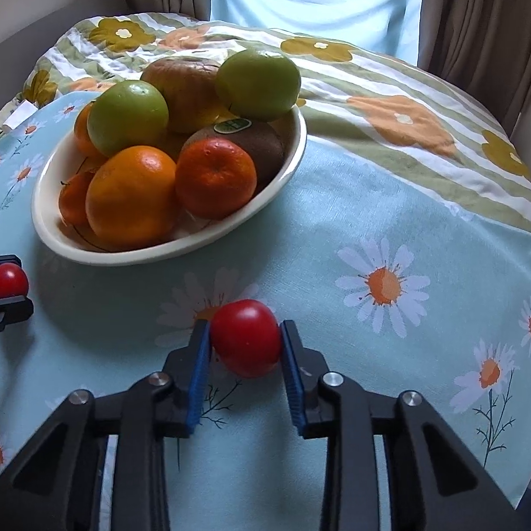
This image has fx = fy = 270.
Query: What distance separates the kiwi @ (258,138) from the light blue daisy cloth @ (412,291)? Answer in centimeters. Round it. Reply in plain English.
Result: It comes to 13 cm.
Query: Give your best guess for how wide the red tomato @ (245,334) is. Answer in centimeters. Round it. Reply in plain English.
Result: The red tomato @ (245,334): about 3 cm.
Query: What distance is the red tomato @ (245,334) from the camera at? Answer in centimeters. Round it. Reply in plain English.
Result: The red tomato @ (245,334) sits about 11 cm away.
